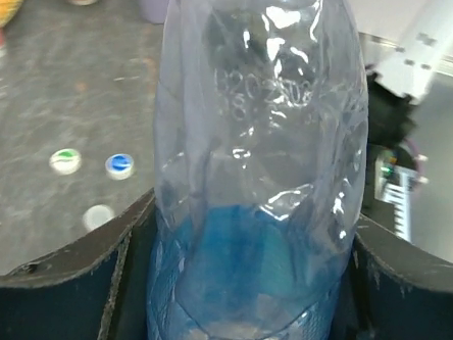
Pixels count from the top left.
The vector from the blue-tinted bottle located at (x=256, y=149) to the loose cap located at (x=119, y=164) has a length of 462 mm.
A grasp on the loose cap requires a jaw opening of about 34 mm.
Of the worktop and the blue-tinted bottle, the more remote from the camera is the worktop.
